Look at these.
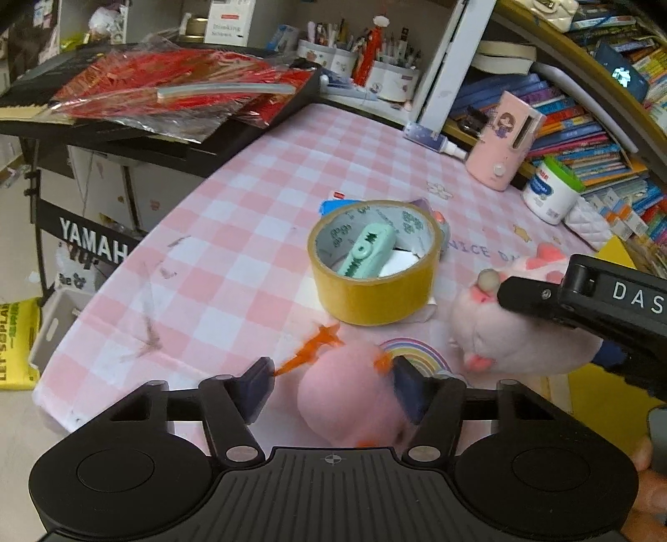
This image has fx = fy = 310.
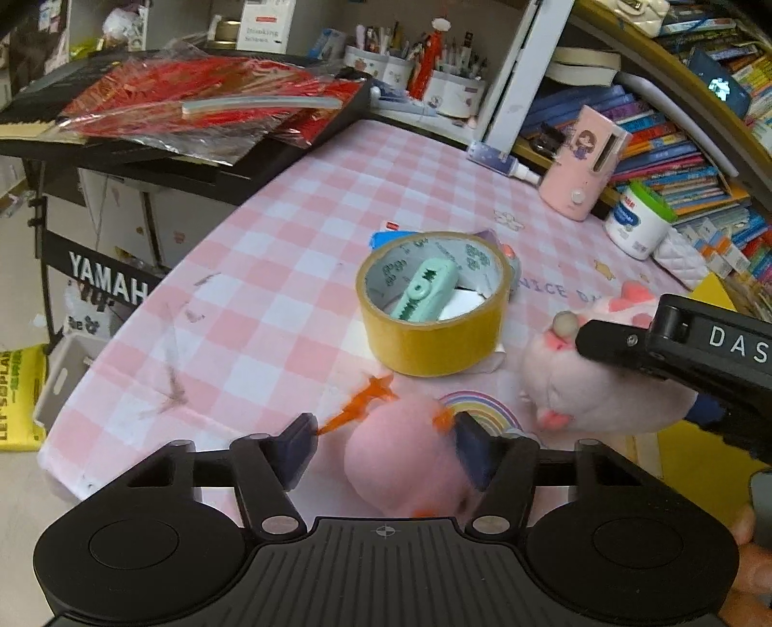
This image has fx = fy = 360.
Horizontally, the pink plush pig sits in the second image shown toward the right.
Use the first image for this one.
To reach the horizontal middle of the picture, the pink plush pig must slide left.
